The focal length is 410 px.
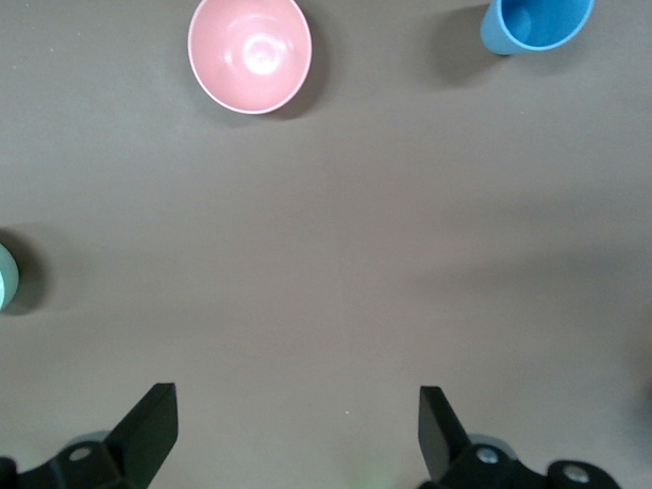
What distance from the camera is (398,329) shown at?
0.57 metres

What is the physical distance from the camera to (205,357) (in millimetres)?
611

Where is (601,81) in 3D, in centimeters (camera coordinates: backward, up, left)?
(-46.8, 18.8, -31.8)

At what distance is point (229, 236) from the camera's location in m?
0.56

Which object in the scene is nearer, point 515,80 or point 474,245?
point 515,80

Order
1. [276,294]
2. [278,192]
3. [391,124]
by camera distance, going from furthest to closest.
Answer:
[276,294]
[278,192]
[391,124]

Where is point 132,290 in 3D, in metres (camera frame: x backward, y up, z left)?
(-0.592, -0.067, 0.279)

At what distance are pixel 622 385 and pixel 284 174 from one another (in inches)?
21.60

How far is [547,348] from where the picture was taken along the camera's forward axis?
0.56 metres

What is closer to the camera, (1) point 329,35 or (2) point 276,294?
(1) point 329,35

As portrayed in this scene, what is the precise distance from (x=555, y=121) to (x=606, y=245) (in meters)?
0.17

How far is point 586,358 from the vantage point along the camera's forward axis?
559 millimetres

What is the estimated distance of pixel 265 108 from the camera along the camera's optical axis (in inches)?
18.31

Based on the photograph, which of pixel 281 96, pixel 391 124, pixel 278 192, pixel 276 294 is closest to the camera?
pixel 281 96

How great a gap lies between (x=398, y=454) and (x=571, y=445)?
25.4cm

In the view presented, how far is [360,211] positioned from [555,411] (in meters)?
0.41

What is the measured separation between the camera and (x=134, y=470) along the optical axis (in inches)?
4.61

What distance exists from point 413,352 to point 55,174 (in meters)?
0.55

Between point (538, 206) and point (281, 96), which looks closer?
point (281, 96)

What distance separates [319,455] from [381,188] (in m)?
0.43

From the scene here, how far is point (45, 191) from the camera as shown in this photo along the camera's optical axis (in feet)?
1.85

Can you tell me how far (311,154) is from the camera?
0.52 m

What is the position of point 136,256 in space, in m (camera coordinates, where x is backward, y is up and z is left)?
(-0.577, -0.017, 0.265)
